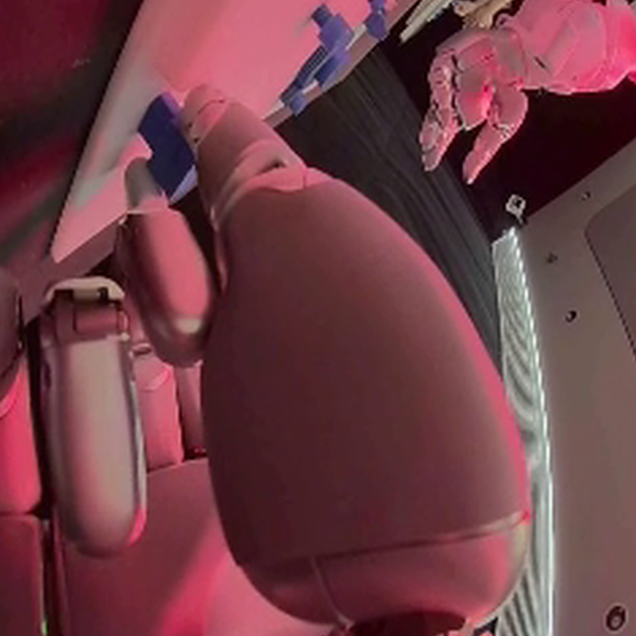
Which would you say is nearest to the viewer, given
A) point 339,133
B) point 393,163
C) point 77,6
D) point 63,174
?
point 77,6

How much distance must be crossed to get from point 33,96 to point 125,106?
3.5 cm

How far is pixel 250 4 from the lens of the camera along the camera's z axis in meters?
0.077

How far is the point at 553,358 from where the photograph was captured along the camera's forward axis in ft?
5.781

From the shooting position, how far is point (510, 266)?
8.254 feet

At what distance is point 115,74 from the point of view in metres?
0.085

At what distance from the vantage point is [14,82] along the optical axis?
5.5cm

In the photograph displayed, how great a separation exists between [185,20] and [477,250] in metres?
2.700

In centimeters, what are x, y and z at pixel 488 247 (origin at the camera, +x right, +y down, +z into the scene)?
(137.4, -40.4, 278.3)

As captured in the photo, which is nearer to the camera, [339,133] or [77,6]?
[77,6]

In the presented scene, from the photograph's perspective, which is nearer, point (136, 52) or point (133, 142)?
point (136, 52)

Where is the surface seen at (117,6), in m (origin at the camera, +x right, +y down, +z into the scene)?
(-0.048, -0.061, 0.066)

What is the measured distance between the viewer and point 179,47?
0.251 ft

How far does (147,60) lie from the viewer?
0.085m

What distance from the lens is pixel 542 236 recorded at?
95.61 inches

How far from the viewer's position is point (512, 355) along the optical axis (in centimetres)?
198.3

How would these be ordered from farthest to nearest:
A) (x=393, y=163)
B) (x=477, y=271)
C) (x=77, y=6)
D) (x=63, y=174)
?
(x=477, y=271), (x=393, y=163), (x=63, y=174), (x=77, y=6)

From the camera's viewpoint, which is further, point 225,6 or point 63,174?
point 63,174

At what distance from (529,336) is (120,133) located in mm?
2284

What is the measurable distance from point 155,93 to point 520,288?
2600mm

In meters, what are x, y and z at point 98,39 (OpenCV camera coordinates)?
(-0.054, -0.057, 0.069)

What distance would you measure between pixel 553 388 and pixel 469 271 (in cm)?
74.7

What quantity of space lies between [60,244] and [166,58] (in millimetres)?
104
